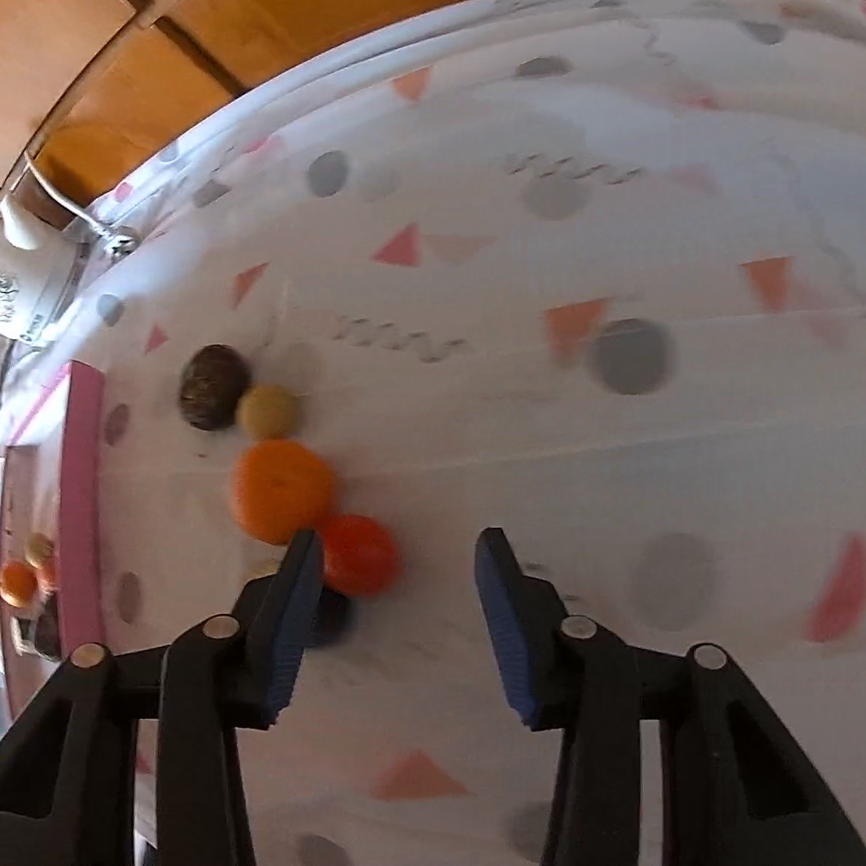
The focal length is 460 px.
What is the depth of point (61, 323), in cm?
38.0
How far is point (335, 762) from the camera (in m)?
0.139
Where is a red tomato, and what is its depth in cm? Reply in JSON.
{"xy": [360, 551], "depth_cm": 14.6}
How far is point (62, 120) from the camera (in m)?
0.308
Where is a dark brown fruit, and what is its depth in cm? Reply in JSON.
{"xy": [215, 376], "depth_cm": 21.0}
